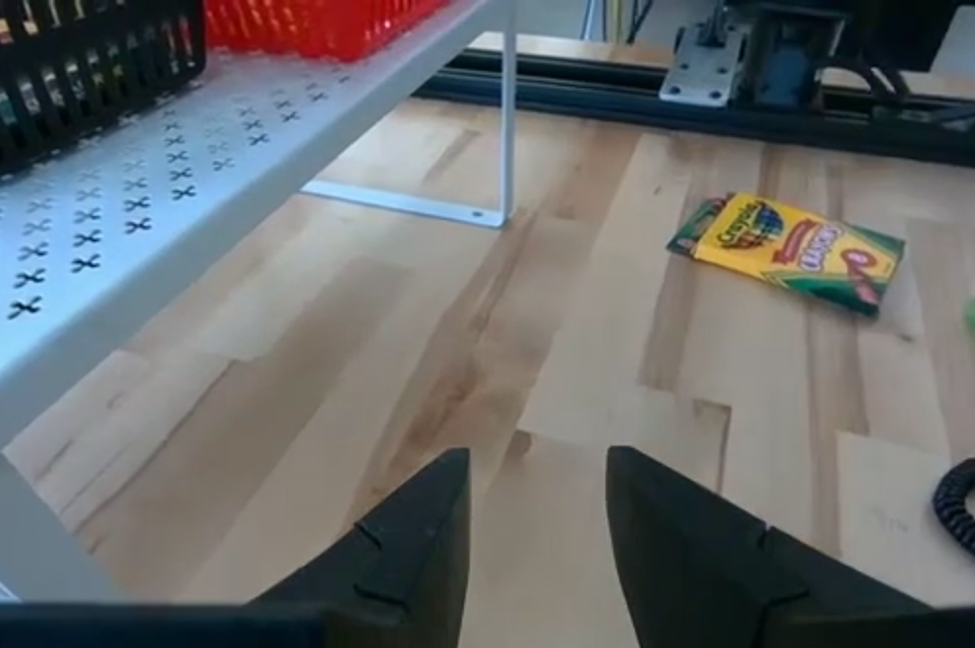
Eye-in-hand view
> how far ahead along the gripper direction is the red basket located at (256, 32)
15.2 centimetres or so.
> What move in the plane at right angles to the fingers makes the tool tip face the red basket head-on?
Move the gripper 9.1 centimetres to the left and 8.8 centimetres up.
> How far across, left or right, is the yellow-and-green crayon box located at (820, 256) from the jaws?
Close to 17.2 centimetres to the right.
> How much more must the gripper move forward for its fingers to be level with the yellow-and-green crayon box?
Approximately 24.6 centimetres.
